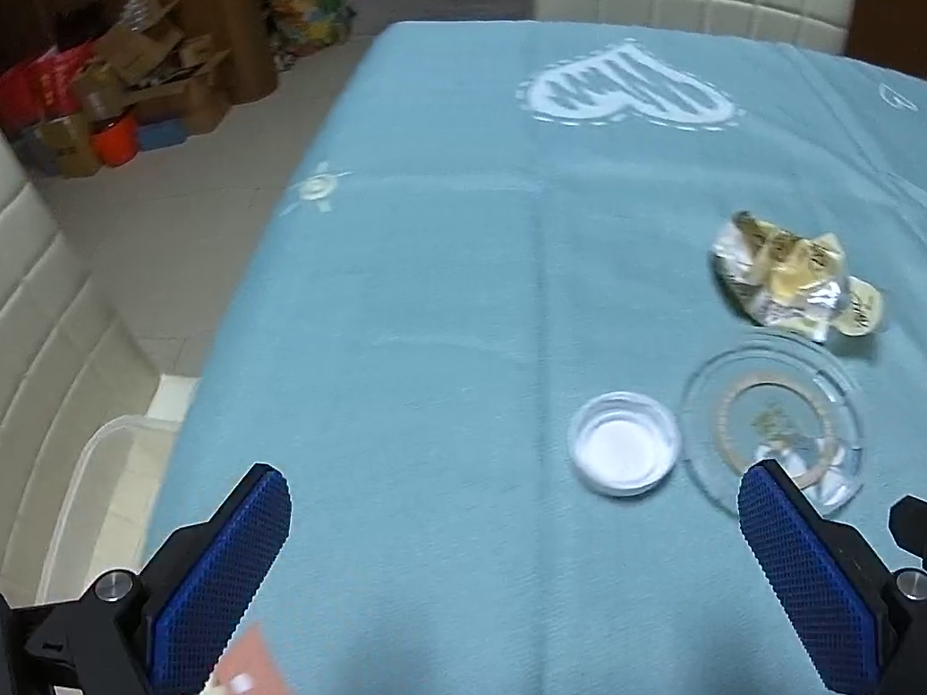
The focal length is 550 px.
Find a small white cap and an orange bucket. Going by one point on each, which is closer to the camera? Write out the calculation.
Small white cap: pixel (624, 445), depth ≈ 20.7 cm
Orange bucket: pixel (113, 140), depth ≈ 167.1 cm
Depths: 20.7 < 167.1
Closer to the camera: small white cap
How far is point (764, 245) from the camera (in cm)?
23.6
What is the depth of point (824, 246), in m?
0.23
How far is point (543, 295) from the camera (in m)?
0.26
